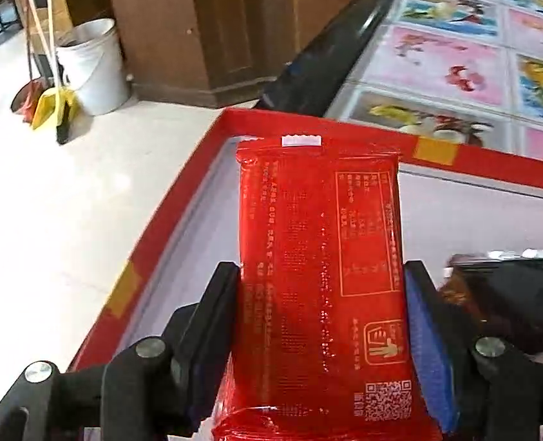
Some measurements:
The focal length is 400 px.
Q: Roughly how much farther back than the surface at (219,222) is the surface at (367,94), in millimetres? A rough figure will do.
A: 97 mm
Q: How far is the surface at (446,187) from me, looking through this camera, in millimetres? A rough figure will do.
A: 228 mm
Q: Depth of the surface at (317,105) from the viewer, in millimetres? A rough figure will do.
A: 312 mm
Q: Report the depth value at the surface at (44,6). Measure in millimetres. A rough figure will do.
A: 1492 mm
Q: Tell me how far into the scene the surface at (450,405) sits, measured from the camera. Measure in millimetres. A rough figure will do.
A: 69 mm
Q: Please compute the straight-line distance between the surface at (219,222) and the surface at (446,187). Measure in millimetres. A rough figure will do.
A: 138 mm
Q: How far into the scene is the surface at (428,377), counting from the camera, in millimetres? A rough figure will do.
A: 86 mm
